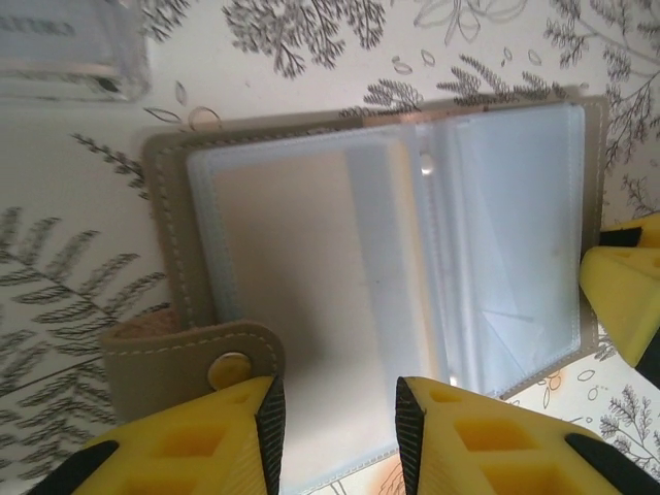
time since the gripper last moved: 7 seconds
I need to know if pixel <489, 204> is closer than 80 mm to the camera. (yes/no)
No.

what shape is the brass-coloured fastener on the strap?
round

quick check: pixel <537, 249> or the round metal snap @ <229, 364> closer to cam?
round metal snap @ <229, 364>

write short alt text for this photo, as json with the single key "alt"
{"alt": "an open stitched holder with clear sleeves on a white surface with a plant print, with yellow gripper fingers in front"}

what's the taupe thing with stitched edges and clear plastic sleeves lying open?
a card holder or wallet

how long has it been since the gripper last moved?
7 seconds

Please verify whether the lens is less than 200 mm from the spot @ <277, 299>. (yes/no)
Yes.

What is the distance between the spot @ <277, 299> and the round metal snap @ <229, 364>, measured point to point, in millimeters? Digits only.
20

